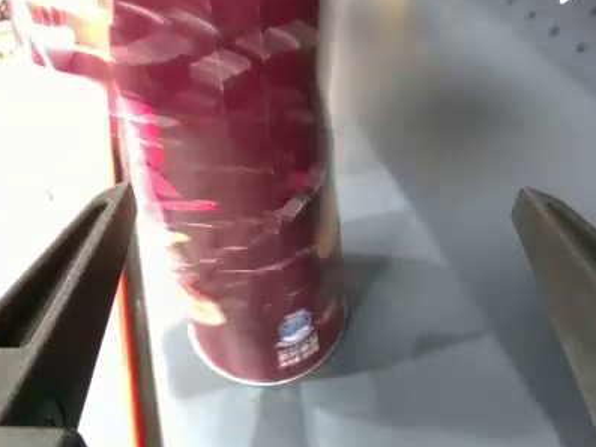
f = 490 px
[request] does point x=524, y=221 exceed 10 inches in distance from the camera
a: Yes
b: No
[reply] b: No
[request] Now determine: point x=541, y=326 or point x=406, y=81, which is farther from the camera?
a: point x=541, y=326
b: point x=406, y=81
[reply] b: point x=406, y=81
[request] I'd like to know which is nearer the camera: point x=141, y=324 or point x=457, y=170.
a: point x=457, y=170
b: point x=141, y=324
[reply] b: point x=141, y=324
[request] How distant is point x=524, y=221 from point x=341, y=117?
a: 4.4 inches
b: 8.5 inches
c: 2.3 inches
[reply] b: 8.5 inches
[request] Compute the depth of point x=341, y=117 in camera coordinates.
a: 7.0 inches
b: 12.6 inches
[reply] b: 12.6 inches
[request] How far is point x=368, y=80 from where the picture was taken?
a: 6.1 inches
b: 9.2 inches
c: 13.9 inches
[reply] c: 13.9 inches
